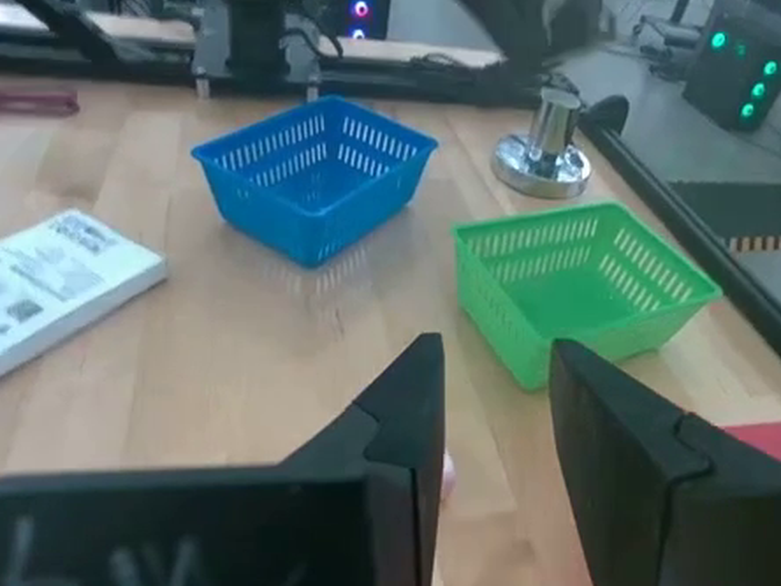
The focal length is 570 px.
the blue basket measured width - 162 millimeters
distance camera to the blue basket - 492 millimeters
